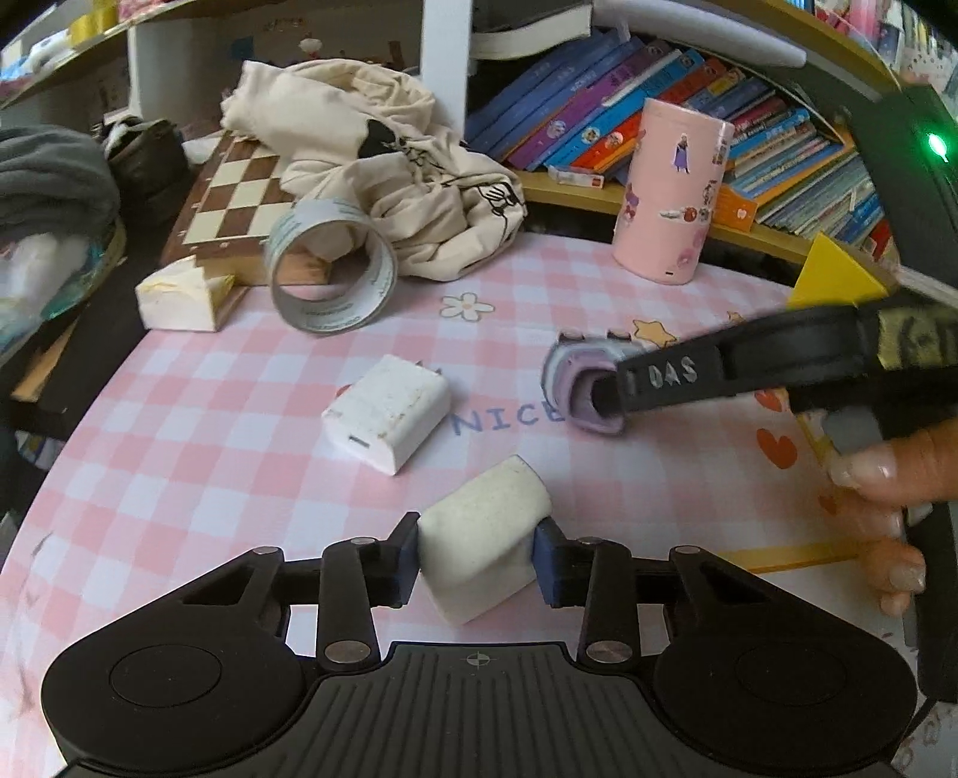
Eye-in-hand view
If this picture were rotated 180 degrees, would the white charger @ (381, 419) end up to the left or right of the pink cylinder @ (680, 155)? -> Right.
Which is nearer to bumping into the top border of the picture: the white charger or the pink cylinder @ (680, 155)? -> The pink cylinder.
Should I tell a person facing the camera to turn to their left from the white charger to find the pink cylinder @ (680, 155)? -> Yes.
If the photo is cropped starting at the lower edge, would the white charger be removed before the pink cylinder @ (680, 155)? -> Yes.
